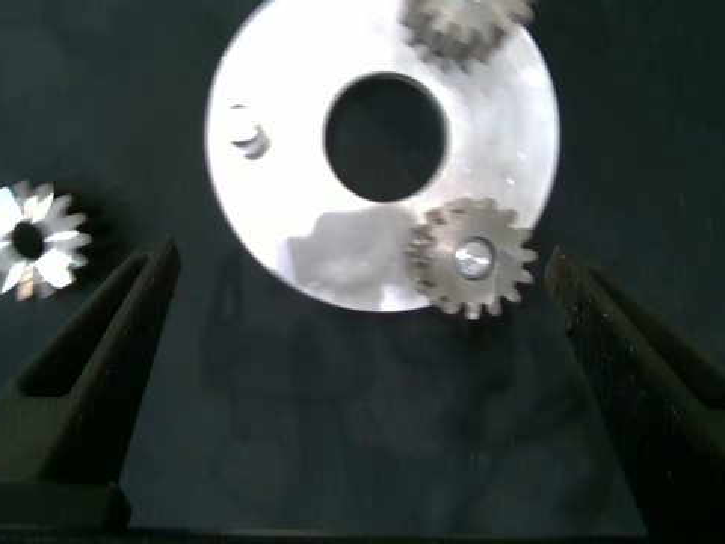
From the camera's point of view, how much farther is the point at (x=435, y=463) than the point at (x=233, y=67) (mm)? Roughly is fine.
30 millimeters.
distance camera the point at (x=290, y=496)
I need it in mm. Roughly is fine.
209 millimeters.
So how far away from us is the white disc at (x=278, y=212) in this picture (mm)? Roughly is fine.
191 millimeters.
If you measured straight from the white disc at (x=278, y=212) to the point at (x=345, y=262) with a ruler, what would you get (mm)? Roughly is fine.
33 millimeters.
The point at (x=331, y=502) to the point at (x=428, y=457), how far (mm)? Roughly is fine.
46 millimeters.
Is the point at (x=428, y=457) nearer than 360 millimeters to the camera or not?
Yes.
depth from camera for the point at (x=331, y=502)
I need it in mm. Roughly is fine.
212 millimeters.
